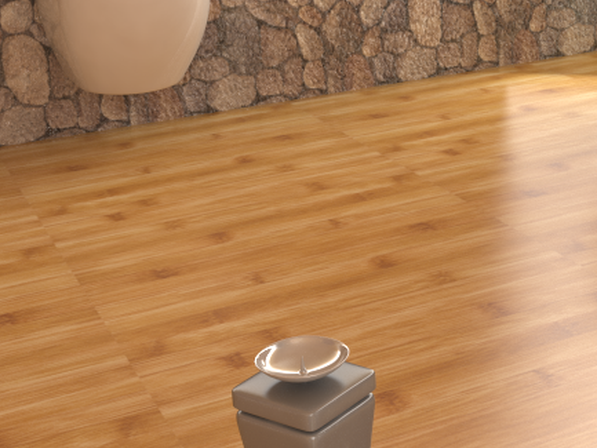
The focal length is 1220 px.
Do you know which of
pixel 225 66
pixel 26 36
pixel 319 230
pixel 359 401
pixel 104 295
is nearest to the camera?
pixel 359 401

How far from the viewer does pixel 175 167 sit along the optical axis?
310cm

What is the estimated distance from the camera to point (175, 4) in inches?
116

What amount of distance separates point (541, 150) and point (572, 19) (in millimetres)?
1097

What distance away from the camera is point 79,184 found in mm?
3032

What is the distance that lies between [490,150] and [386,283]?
86 centimetres

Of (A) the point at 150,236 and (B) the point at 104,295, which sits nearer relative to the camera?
(B) the point at 104,295

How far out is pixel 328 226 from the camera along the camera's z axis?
2.59m

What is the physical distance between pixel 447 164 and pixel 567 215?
0.47m

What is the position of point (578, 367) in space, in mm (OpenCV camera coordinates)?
(433, 223, 1887)

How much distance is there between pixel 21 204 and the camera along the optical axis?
291 centimetres

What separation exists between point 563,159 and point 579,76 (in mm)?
874

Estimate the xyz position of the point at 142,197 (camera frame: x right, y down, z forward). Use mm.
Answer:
(-354, -63, 2888)

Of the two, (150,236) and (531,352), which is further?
(150,236)

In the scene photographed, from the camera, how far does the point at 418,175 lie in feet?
9.43

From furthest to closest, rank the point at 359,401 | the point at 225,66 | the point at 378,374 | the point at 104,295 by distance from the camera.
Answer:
the point at 225,66
the point at 104,295
the point at 378,374
the point at 359,401

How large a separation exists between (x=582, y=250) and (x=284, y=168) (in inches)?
35.8

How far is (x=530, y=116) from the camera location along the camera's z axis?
3296mm

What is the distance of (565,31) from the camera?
3920 mm

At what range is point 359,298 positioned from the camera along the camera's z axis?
2222mm

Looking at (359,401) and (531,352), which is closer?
(359,401)

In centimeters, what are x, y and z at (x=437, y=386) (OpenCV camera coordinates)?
(21, 25, 188)

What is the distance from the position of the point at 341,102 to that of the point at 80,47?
2.89 ft
